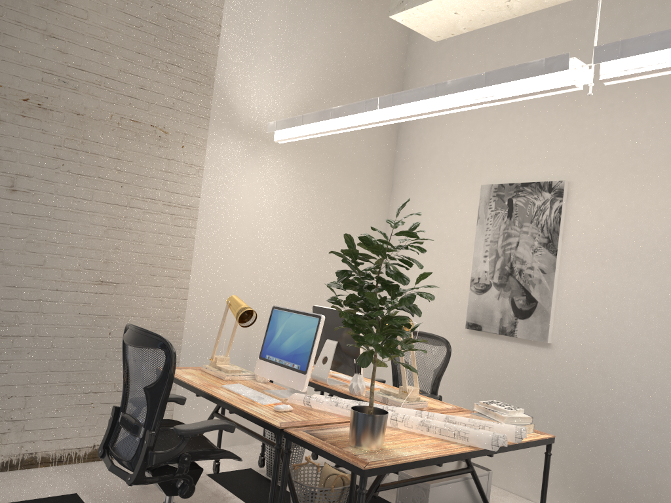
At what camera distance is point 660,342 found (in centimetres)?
365

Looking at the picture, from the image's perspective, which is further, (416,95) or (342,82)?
(342,82)

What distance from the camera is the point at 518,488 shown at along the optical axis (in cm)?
427

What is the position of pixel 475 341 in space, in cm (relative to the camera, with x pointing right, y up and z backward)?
(113, -66, -470)

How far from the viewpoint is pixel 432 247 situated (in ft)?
16.9

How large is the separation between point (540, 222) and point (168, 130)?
9.19 ft

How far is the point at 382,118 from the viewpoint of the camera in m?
3.47

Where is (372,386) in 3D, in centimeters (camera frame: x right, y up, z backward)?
(16, -54, -246)

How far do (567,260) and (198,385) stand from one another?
106 inches

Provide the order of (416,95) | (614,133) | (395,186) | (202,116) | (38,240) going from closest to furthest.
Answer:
1. (416,95)
2. (38,240)
3. (614,133)
4. (202,116)
5. (395,186)

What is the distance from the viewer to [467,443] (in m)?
2.64

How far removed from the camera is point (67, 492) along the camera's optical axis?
134 inches

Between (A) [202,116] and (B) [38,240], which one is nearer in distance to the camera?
(B) [38,240]

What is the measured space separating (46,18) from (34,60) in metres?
0.28

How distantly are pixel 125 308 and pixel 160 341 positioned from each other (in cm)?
159

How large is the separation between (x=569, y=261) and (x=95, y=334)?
3.34m

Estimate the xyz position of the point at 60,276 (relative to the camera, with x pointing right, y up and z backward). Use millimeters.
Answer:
(-1773, -105, -3748)

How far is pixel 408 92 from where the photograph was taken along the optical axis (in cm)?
322

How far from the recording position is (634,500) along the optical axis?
366 cm

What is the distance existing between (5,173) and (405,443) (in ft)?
9.29

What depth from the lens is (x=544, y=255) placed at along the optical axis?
4264mm

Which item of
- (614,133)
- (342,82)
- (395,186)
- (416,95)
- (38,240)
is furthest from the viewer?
(395,186)

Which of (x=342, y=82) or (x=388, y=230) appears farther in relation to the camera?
(x=388, y=230)
